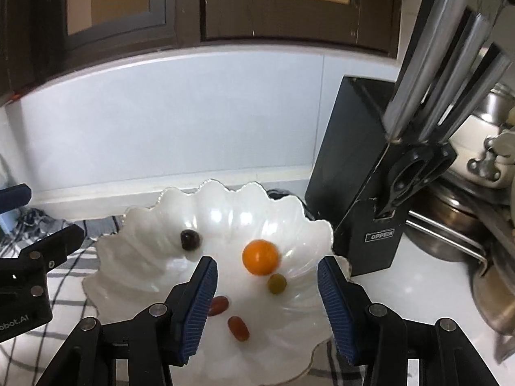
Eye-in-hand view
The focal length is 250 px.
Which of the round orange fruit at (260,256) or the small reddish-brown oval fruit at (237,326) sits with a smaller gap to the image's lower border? The small reddish-brown oval fruit
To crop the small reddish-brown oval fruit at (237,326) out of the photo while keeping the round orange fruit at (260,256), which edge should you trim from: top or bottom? Bottom
